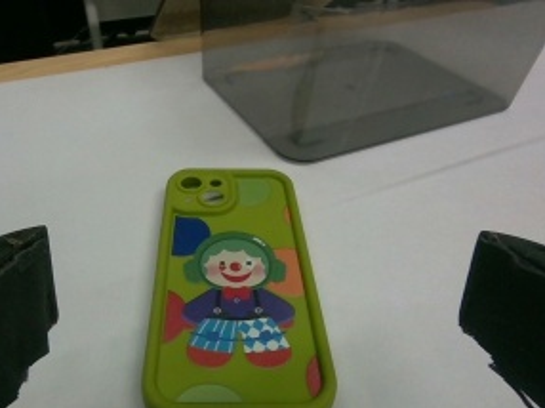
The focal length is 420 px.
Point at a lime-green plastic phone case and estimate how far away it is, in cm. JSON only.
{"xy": [237, 367], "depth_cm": 16.5}
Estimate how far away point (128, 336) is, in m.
0.189
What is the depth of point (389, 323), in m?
0.195
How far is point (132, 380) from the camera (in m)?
0.173
